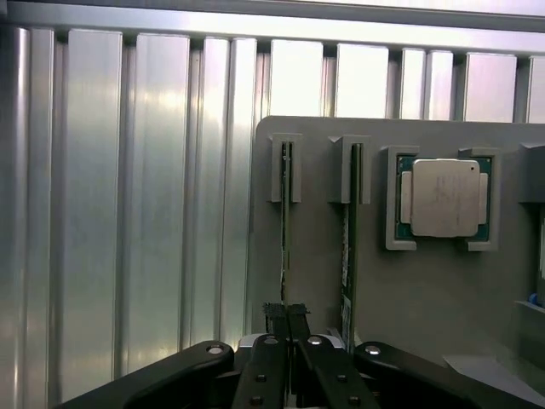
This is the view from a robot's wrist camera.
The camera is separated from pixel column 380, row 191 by 19 cm.
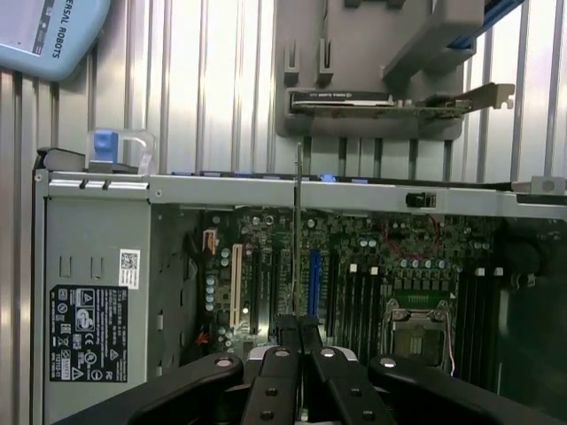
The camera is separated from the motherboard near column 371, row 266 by 37 cm.
